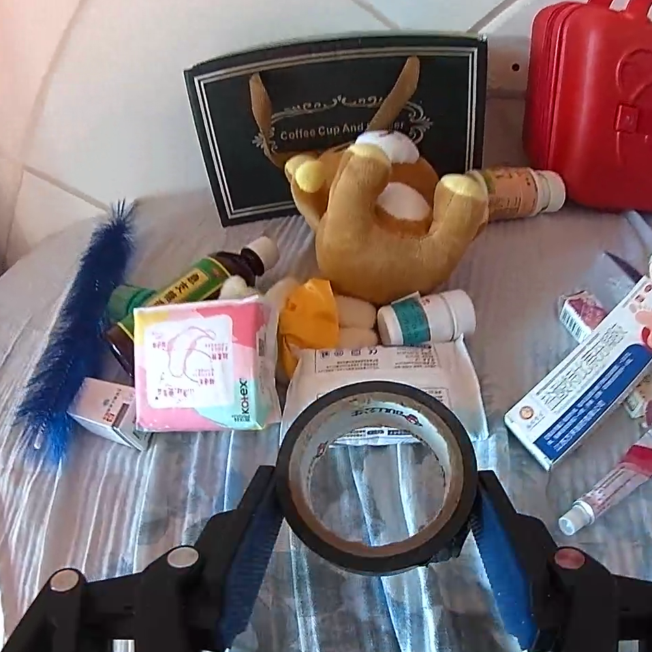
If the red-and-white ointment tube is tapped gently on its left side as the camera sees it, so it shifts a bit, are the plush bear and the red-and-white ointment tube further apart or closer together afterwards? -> further apart
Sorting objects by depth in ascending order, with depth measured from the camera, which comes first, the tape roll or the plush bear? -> the tape roll
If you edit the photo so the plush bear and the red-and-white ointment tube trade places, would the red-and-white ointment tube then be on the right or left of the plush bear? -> left
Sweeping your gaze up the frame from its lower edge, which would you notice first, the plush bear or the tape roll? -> the tape roll
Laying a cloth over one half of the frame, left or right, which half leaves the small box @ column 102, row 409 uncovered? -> right
